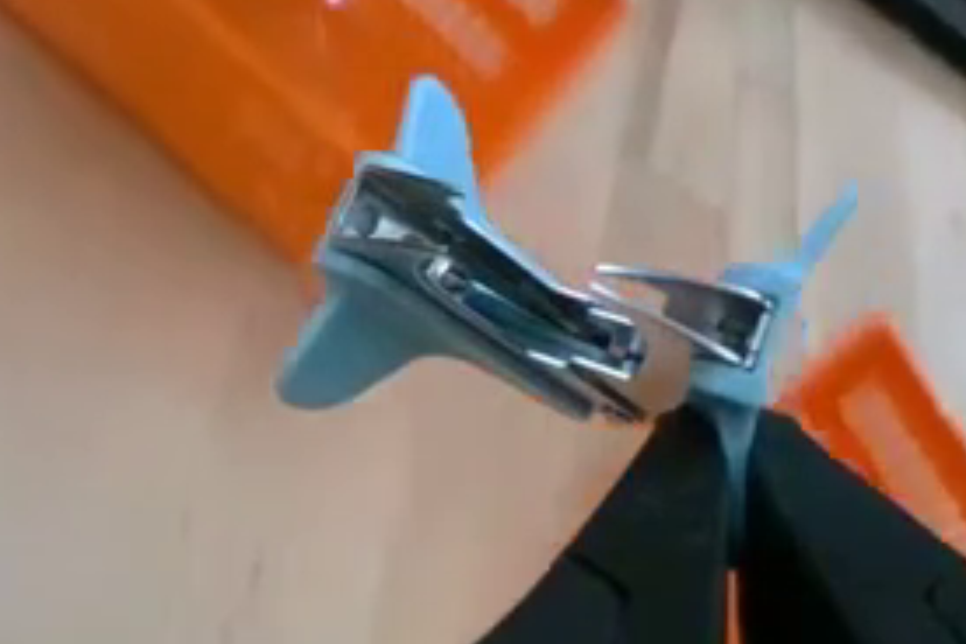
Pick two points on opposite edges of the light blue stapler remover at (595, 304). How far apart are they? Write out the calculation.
Physical size ≈ 4.6 cm
Endpoints: (328, 233), (771, 351)
Apparent size = √((771 − 328)² + (351 − 233)²) = 458 px
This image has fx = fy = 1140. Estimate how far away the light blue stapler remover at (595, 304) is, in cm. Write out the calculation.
Distance = focal length × physical size ÷ apparent size = 1140 × 4.6 ÷ 458 = 11.4 cm
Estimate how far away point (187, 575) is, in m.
0.234
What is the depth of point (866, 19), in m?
0.521
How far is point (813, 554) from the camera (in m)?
0.075
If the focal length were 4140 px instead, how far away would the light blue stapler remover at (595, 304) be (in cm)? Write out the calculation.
Distance = focal length × physical size ÷ apparent size = 4140 × 4.6 ÷ 458 = 41.6 cm
